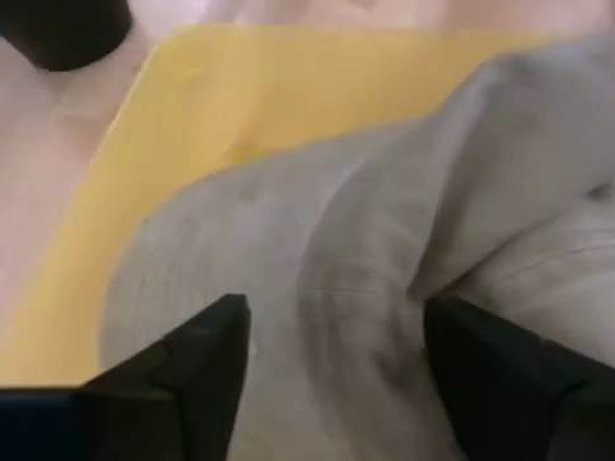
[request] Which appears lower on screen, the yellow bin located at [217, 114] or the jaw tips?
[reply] the jaw tips
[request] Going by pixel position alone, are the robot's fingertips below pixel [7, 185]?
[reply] yes
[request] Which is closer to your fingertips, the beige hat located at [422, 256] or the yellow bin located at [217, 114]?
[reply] the beige hat
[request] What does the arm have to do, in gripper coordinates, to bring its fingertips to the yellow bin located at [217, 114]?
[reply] 5.2 cm to the left, 3.8 cm up and 12.2 cm forward
